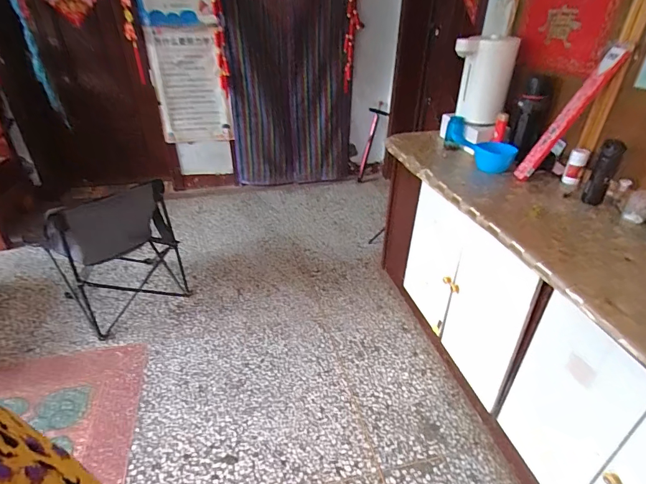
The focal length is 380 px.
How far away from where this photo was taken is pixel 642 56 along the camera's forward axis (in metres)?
1.222

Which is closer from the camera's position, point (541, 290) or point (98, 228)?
point (541, 290)

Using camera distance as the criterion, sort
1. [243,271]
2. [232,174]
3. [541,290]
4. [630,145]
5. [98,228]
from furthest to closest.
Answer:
[232,174], [243,271], [98,228], [630,145], [541,290]

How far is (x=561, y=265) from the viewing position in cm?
101.1

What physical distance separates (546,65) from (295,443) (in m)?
1.721

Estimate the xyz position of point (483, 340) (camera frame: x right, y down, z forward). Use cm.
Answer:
(61.0, 37.7, 146.0)

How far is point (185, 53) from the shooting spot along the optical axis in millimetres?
1907

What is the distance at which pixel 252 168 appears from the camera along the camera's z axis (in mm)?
2757

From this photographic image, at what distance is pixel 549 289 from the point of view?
1.019 metres

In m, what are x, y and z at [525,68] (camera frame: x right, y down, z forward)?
(0.841, -0.722, 1.615)

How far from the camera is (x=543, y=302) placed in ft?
3.424

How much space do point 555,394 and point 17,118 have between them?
2822mm

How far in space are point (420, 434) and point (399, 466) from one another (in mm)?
143

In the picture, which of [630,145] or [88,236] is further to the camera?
[88,236]

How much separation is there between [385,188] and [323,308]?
137.7cm

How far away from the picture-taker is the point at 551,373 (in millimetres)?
1060

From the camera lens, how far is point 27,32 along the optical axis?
6.086 ft

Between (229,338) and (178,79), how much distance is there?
1373 millimetres

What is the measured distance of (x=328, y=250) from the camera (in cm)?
224.0

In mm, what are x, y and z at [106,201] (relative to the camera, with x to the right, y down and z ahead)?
(-915, -171, 1622)

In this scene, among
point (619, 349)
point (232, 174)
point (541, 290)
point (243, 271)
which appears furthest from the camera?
point (232, 174)

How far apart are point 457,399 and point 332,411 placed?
0.496m
